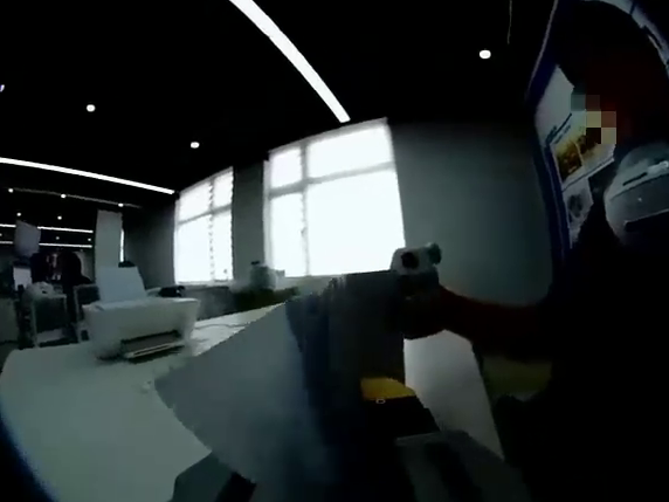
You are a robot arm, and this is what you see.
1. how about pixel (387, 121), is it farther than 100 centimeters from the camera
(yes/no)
Yes.
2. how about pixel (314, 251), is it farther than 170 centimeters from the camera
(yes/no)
Yes.
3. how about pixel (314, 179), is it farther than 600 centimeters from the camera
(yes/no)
No.
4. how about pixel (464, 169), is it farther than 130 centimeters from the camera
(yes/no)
Yes.
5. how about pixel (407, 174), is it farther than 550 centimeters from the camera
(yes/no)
No.
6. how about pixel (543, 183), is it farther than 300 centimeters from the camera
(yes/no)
No.
